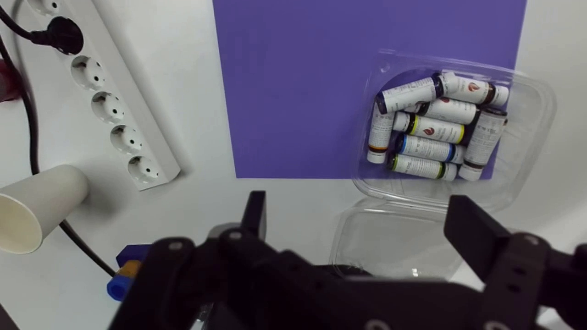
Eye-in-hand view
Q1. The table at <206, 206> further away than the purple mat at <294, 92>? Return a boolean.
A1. true

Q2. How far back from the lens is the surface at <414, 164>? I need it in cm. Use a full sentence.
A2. The surface at <414, 164> appears at a camera distance of 39.3 centimeters.

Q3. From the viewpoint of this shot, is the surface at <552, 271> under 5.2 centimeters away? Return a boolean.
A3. false

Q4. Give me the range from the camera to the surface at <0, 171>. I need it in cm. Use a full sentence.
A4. Looking through the camera, the surface at <0, 171> is about 50.3 centimeters away.

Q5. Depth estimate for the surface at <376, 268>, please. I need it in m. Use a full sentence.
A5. Relative to the camera, the surface at <376, 268> sits at a depth of 0.493 meters.

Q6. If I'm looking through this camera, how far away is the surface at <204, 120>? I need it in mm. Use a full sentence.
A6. The estimated depth of the surface at <204, 120> from the camera is 425 millimeters.

